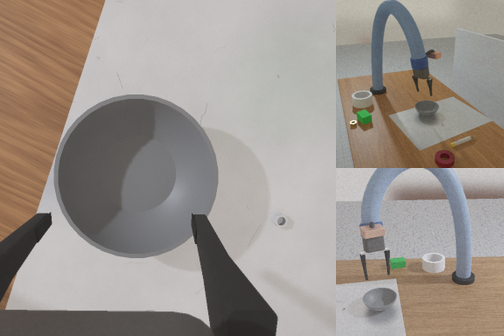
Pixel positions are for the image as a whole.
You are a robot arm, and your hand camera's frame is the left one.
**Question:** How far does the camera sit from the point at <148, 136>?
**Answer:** 25.4 cm

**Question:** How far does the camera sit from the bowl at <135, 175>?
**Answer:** 25.6 cm

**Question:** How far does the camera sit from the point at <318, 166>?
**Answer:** 26.7 cm

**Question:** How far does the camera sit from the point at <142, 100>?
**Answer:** 22.4 cm

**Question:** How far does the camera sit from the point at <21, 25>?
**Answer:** 24.9 cm

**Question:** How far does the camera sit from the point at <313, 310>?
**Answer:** 27.4 cm

